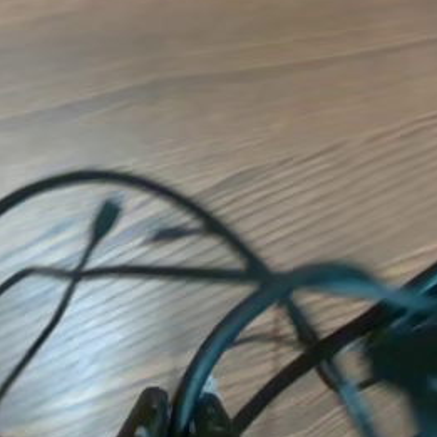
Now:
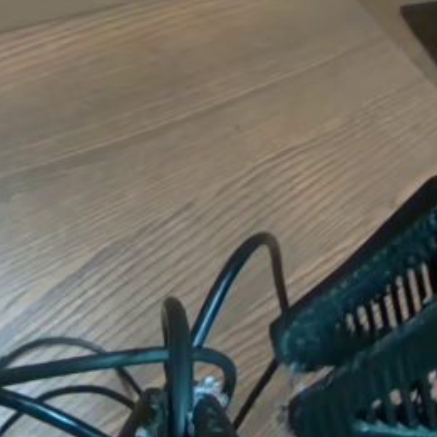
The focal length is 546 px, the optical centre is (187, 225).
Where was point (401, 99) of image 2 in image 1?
out of view
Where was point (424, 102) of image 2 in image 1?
out of view
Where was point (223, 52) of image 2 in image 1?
out of view
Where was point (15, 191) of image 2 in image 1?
[166, 95]
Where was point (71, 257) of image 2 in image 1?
[207, 172]
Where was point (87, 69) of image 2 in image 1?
out of view
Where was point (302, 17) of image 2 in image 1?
out of view
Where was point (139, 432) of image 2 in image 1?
on the gripper
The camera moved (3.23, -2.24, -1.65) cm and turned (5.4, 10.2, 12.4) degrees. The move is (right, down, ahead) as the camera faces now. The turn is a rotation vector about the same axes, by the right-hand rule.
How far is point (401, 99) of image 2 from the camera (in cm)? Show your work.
In image 1: out of view, so can't triangulate
Estimated depth ~ 77.7 cm
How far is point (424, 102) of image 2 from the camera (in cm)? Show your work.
In image 1: out of view, so can't triangulate
Estimated depth ~ 79.7 cm
